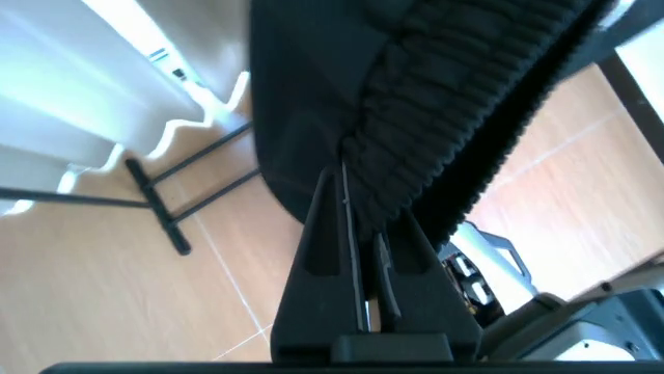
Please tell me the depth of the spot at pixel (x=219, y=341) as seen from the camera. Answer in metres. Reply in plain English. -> I'd say 1.20 meters.
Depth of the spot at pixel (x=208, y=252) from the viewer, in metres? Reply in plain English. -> It's about 1.24 meters away.
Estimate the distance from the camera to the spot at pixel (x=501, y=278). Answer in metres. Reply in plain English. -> Depth: 1.00 meters.
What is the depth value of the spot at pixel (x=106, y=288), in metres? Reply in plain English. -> The spot at pixel (x=106, y=288) sits about 1.22 meters away.
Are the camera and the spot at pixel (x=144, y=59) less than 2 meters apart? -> Yes
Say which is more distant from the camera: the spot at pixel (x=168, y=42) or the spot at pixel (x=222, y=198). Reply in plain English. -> I'd go with the spot at pixel (x=222, y=198).
